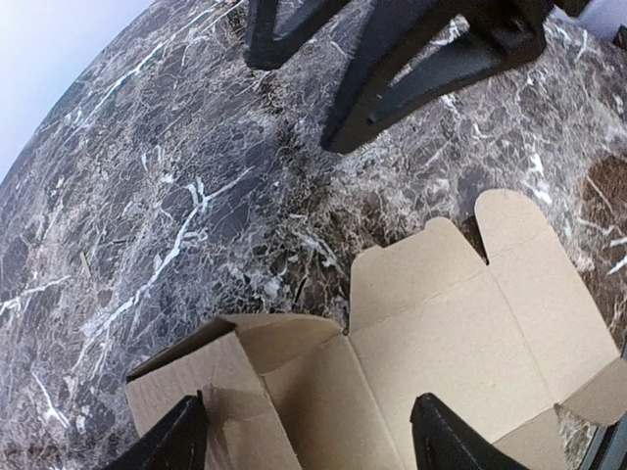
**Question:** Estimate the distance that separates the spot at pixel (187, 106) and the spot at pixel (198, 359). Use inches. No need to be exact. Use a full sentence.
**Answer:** The spot at pixel (198, 359) lies at a distance from the spot at pixel (187, 106) of about 11 in.

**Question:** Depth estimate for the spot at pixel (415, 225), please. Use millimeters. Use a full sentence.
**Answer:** Along the camera's viewing axis, the spot at pixel (415, 225) is 213 mm out.

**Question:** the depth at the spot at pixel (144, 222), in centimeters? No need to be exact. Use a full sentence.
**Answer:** The estimated depth of the spot at pixel (144, 222) from the camera is 26 cm.

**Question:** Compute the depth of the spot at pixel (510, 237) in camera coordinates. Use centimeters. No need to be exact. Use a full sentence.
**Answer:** The estimated depth of the spot at pixel (510, 237) from the camera is 20 cm.

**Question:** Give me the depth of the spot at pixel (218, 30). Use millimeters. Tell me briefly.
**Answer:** The spot at pixel (218, 30) sits 347 mm from the camera.

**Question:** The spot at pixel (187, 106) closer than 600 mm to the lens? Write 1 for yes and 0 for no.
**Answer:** 1

